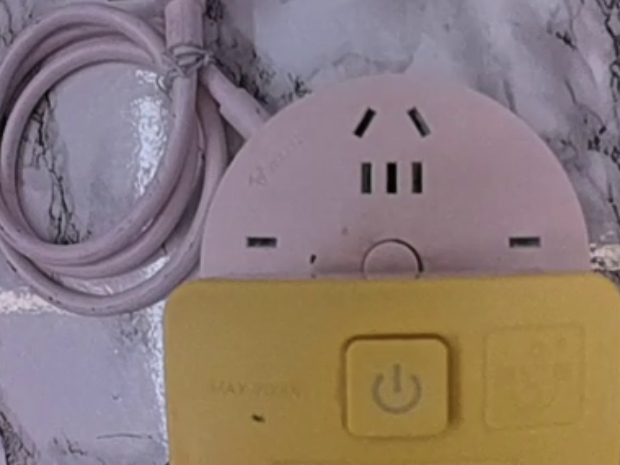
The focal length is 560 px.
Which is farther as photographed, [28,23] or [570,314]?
[28,23]

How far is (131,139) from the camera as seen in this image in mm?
185

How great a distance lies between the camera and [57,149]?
192 mm

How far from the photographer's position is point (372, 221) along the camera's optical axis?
13.9 cm

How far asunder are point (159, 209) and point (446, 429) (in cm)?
12.6

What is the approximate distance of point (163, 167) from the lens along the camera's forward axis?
167 mm

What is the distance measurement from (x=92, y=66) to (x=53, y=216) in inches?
2.20

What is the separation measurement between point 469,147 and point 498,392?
84 millimetres

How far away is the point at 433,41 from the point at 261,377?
0.438 ft

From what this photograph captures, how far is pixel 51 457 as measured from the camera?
0.187 m

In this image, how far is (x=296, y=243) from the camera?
143mm

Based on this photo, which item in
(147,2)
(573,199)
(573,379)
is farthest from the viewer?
(147,2)

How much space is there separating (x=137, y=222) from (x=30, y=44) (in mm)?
82

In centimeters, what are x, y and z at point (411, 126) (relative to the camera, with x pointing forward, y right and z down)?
(13.8, 2.5, -2.7)

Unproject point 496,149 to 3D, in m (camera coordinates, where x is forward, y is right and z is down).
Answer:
(0.133, 0.046, -0.020)

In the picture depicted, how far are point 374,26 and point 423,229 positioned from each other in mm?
74

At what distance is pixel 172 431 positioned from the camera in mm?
69

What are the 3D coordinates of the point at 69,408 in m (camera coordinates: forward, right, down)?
(0.186, -0.088, 0.064)

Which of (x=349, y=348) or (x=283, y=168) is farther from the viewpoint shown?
(x=283, y=168)

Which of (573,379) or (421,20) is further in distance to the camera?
(421,20)

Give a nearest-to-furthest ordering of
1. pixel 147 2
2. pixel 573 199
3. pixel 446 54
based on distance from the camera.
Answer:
pixel 573 199, pixel 446 54, pixel 147 2

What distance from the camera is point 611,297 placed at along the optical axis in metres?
0.063

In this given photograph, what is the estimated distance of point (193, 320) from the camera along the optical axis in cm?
6.9
